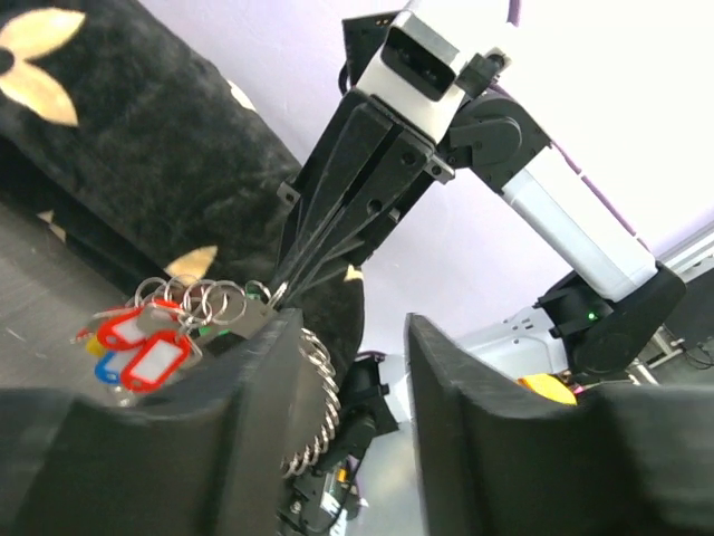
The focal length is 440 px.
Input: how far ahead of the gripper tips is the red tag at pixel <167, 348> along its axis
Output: Roughly 3 centimeters.
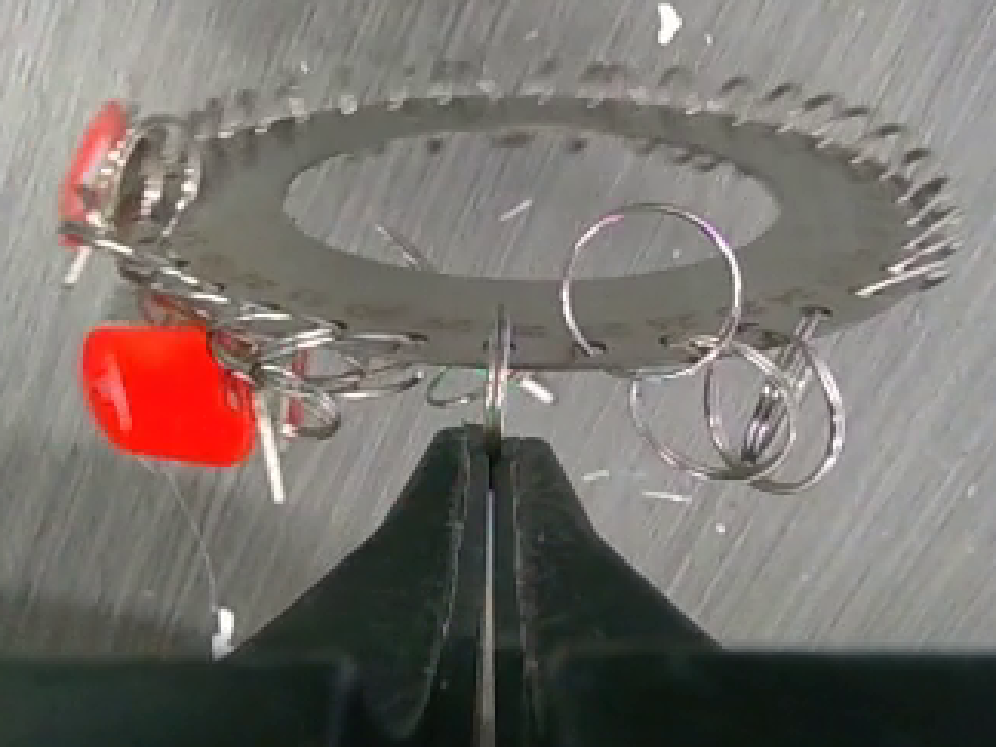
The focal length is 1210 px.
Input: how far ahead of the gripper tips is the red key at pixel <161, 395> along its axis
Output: Roughly 3 centimeters.
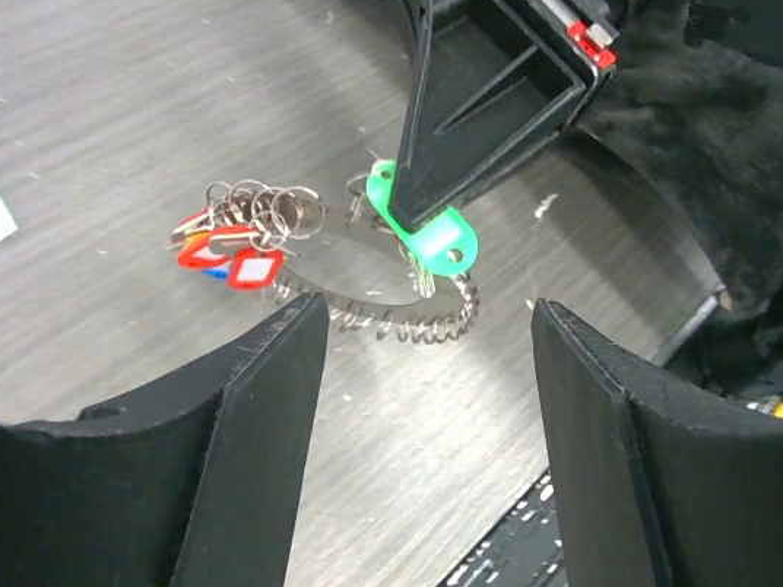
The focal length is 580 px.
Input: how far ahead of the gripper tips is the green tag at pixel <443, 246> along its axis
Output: Roughly 4 centimeters.
